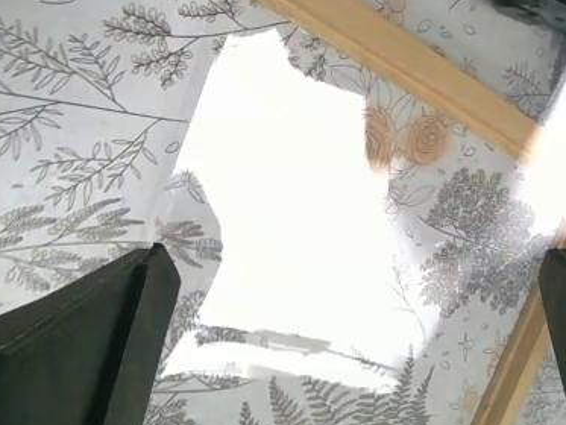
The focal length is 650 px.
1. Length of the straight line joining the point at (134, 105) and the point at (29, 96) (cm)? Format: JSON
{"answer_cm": 3.7}
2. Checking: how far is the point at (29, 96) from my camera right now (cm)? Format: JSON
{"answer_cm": 24.2}
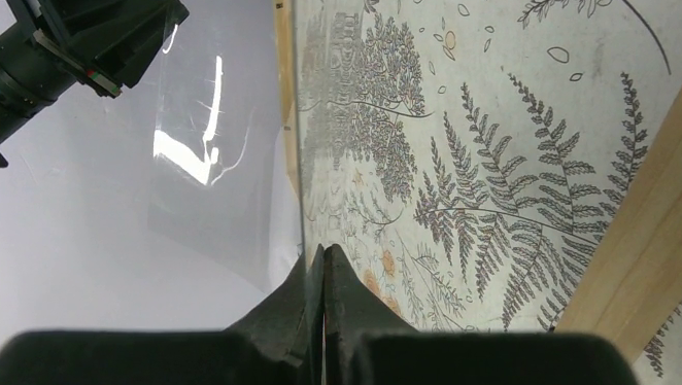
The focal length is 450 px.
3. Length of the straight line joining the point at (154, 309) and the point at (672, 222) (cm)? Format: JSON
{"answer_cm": 64.5}
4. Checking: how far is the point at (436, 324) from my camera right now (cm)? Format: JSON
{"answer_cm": 24.4}
